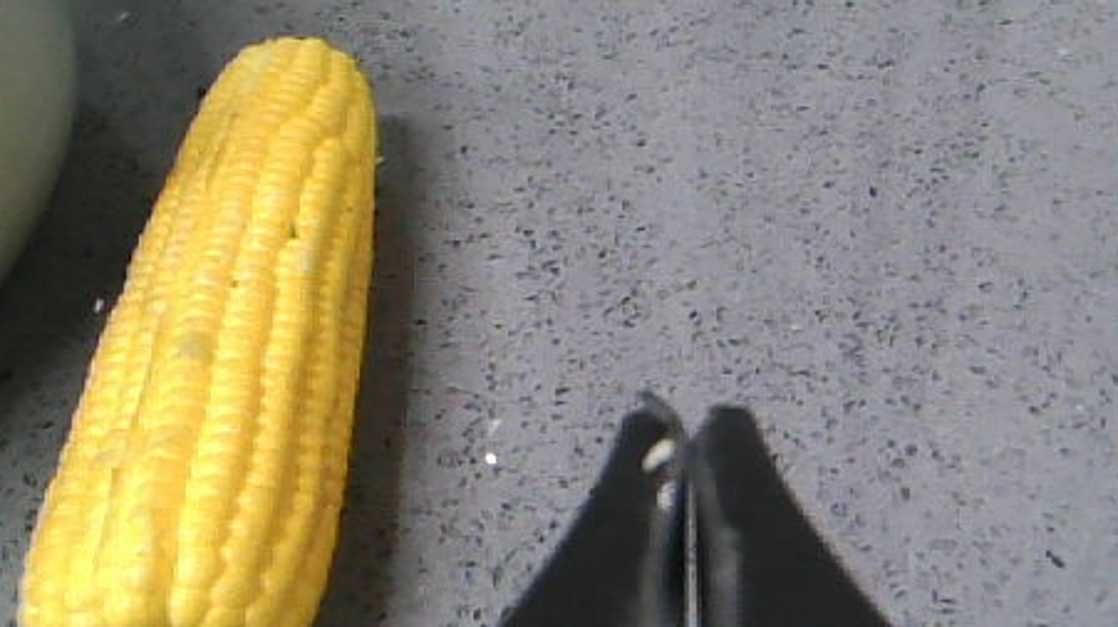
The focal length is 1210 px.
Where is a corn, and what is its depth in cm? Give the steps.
Pixel: (219, 365)
Edge pixels: (103, 334), (355, 417)
Size in the image = sqrt((355 - 103)**2 + (417 - 334)**2) = 265 px
True size ~ 5.0 cm
Distance from the camera = focal length * true size / size in the image = 1210 * 5.0 / 265 = 22.8 cm
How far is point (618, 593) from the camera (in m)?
0.082
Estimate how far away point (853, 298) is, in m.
0.293
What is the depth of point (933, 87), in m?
0.347
